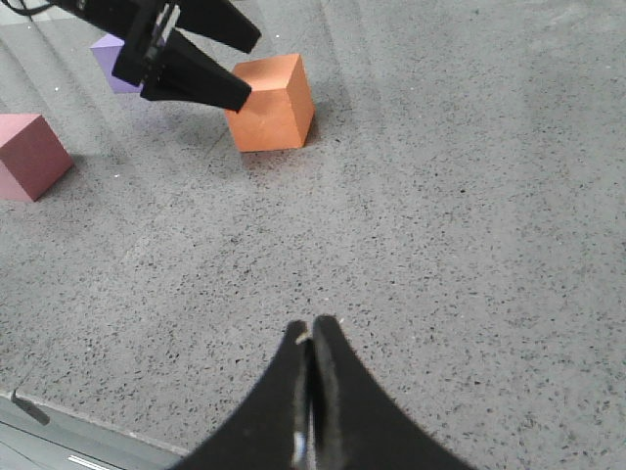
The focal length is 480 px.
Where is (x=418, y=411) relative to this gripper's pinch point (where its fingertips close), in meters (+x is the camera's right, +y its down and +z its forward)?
(0.050, 0.060, 0.120)

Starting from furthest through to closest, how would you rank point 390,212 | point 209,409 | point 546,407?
point 390,212, point 209,409, point 546,407

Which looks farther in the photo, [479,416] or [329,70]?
[329,70]

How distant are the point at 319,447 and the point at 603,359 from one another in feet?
0.66

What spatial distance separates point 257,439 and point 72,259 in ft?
1.19

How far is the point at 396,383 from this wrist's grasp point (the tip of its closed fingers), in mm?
148

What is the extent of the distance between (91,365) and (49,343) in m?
0.04

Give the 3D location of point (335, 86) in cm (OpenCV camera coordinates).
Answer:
(2.6, -14.0, 49.4)

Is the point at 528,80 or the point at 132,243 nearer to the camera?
the point at 132,243

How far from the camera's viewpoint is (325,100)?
0.48m

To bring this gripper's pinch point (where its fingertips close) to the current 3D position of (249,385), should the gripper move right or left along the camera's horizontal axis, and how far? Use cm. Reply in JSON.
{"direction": "left", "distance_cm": 3.6}

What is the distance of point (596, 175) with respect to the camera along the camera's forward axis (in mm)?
324

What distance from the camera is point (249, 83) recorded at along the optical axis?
0.40 metres

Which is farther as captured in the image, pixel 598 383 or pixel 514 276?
pixel 514 276

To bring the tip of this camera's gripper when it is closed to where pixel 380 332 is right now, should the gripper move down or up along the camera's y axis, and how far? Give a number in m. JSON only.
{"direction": "down", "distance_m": 0.029}

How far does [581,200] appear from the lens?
0.31 metres

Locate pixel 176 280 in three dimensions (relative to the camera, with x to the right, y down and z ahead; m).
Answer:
(-0.094, 0.040, 0.340)

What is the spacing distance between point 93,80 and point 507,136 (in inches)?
20.98

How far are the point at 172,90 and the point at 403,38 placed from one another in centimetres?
28.6

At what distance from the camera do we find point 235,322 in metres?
0.30

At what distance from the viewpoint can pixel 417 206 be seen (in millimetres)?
340

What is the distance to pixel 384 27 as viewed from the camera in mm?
568

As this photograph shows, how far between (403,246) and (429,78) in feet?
0.72

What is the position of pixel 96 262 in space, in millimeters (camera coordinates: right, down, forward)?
(-165, 30, 374)

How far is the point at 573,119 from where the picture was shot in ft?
1.21

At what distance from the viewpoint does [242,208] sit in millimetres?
383

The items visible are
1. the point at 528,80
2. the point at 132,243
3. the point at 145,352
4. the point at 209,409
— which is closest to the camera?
the point at 209,409
